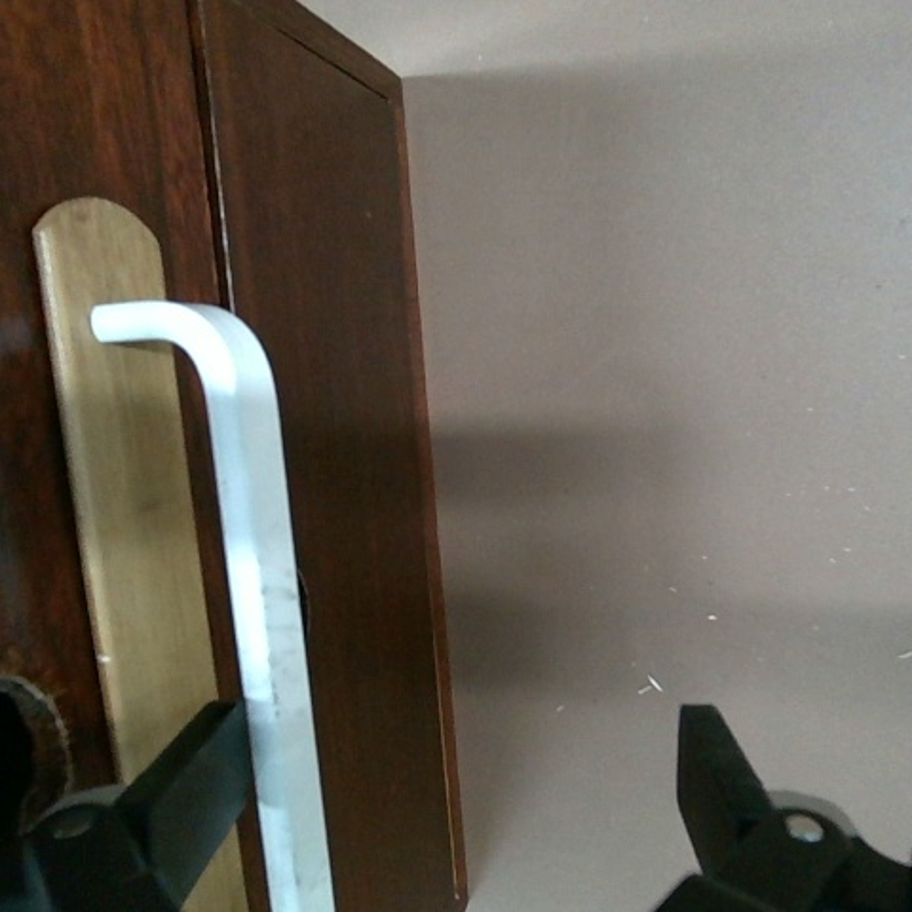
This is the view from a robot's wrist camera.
Gripper needs to go left or right to reach the handle?
left
Quick one: is the brass plate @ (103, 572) leftward of the tool tip?
yes
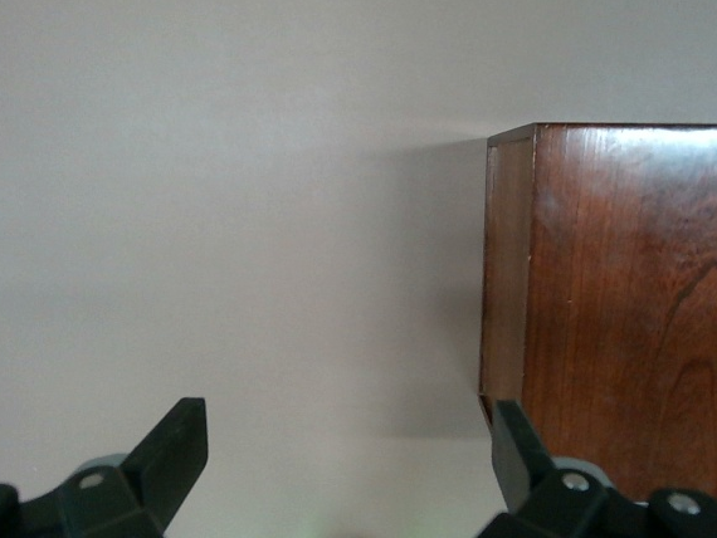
Gripper needs to go left or right to reach the box @ (634, 312)?
right
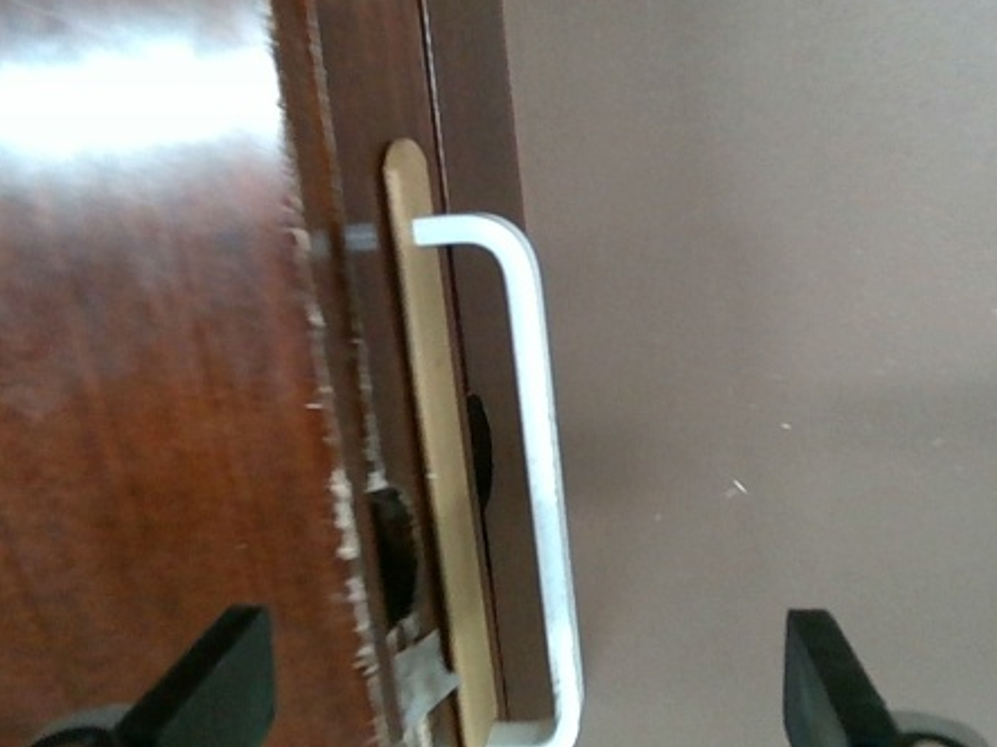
Gripper needs to go left or right to reach the dark wooden box @ (77, 339)?
left
